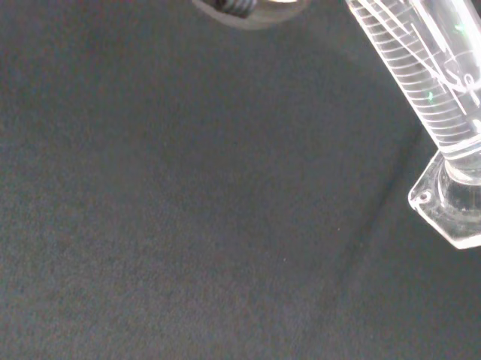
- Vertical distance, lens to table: 263 mm
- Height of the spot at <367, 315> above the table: 0 mm
